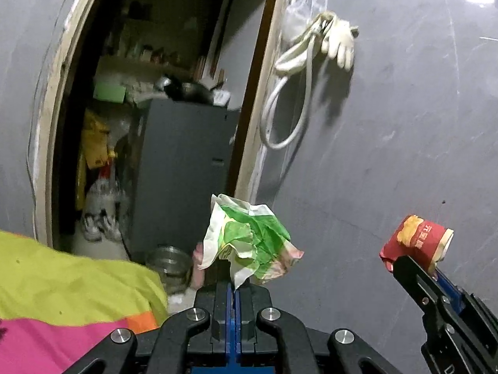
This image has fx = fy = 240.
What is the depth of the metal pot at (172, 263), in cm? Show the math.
Physical size ≈ 22.8 cm
Opposite edges: (157, 247), (187, 286)
Size in the image = √((187 - 157)² + (286 - 247)²) = 49 px
Distance = focal length · physical size / size in the image = 240 · 22.8 / 49 = 111.7 cm
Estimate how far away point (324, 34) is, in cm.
57.9
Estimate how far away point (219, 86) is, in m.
1.222
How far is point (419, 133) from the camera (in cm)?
41.9
